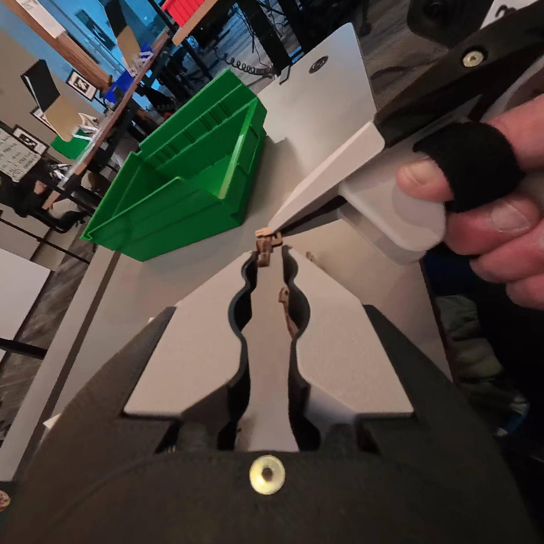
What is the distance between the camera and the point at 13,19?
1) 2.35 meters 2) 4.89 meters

2

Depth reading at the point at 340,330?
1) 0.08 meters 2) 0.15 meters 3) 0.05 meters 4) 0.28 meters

1

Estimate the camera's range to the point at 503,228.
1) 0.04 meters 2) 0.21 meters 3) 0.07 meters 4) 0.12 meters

4

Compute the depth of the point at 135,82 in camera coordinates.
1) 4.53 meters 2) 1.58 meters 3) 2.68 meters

3

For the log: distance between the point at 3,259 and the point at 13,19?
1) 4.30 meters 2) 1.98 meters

1

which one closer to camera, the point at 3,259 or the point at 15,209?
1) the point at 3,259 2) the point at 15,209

2

